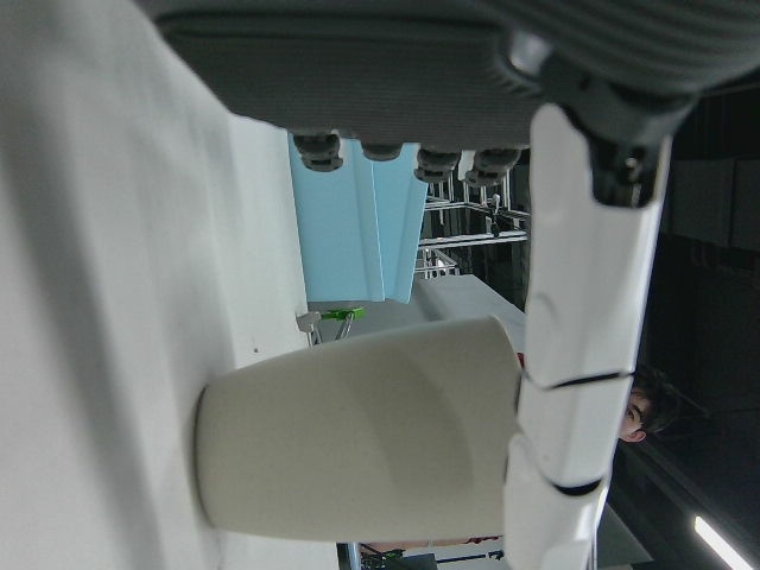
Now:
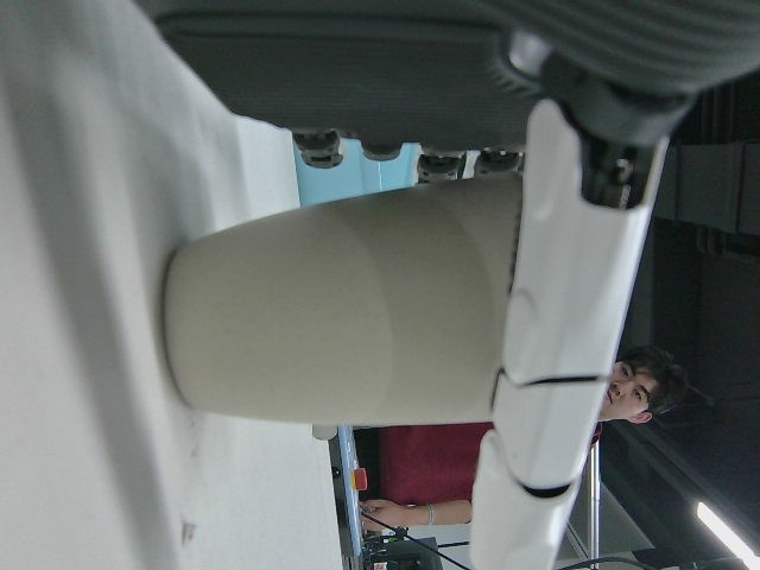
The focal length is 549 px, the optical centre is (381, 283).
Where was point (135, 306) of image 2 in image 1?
[175, 463]
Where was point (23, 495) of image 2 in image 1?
out of view
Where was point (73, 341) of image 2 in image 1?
[135, 524]
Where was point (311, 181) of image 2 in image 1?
[312, 236]
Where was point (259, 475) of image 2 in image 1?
[269, 554]
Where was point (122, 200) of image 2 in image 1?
[165, 375]
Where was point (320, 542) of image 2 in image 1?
out of view
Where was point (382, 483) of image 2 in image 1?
hidden
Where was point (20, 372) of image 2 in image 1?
out of view
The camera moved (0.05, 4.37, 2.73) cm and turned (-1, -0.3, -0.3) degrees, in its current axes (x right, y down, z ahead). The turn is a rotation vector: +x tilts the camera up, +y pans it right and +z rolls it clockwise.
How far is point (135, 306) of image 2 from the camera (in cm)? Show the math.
Match in image 1: (175, 463)
Lens distortion: small
With the camera's turn undone = (175, 463) rotated by (1, 0.3, 0.3) degrees = (178, 451)
Disparity in y = 451 - 306 = 145 px
Pixels from centre = 451 - 283 = 168 px
Depth = (focal length · move down - pixels from centre · move ahead) / disparity = (549 · 4.37 - 168 · 2.73) / 145 = (2399.13 - 458.64) / 145 = 1940.49 / 145 = 13.4 cm
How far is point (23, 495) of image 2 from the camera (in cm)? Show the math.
Match in image 1: out of view, so can't triangulate
Estimated depth ≈ 8.6 cm
